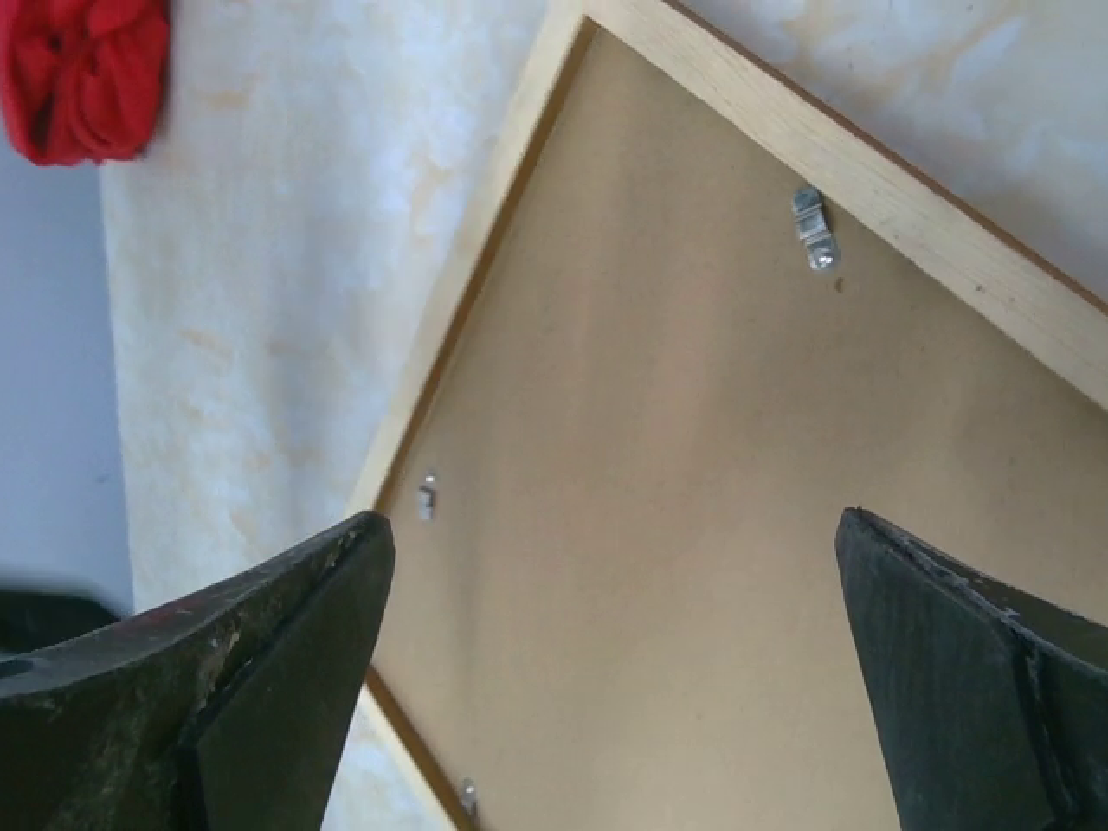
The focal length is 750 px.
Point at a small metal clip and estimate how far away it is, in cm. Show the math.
Position in the image: (814, 234)
Opposite edges: (801, 189), (826, 268)
Apparent size = √((826 − 801)² + (268 − 189)²) = 83 px
Physical size ≈ 2.3 cm
Depth = focal length × physical size ÷ apparent size = 750 × 2.3 ÷ 83 = 20.8 cm
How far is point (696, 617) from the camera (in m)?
0.25
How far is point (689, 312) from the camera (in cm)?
23.4
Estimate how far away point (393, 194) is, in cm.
31.8
